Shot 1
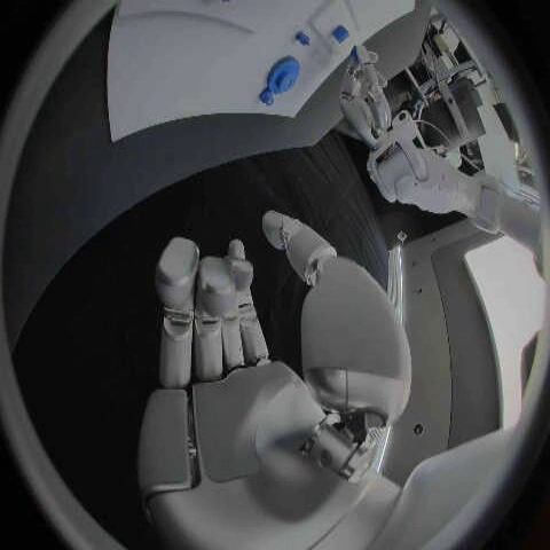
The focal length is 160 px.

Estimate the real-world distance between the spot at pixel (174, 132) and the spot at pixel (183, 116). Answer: roughly 24 millimeters
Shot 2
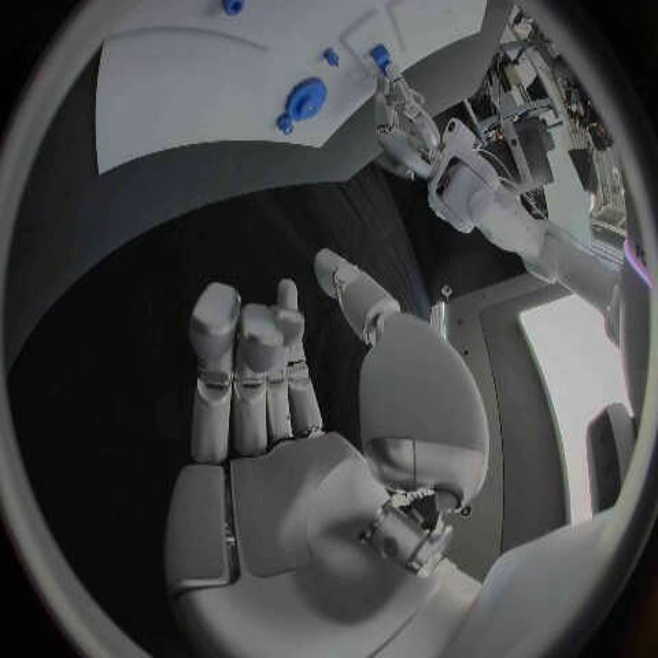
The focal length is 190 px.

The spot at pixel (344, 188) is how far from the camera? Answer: Roughly 1348 millimeters from the viewpoint.
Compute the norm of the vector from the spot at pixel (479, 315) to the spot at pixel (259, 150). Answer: roughly 3017 millimeters
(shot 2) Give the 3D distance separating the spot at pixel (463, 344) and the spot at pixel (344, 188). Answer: Estimated: 2361 millimeters.
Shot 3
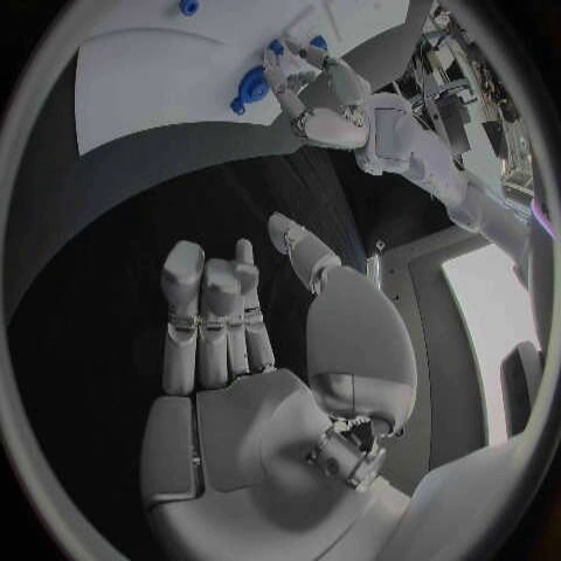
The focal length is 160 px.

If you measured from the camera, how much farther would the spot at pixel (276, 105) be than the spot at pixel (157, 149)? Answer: Around 103 millimeters, I think.
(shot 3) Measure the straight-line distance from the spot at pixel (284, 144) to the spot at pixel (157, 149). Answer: About 511 millimeters.
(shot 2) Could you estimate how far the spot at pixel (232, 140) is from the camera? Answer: It's roughly 179 millimeters from the lens.
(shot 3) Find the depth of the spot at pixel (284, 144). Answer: The depth is 540 millimeters.
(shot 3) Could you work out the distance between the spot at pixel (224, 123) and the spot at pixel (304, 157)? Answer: 1675 millimeters
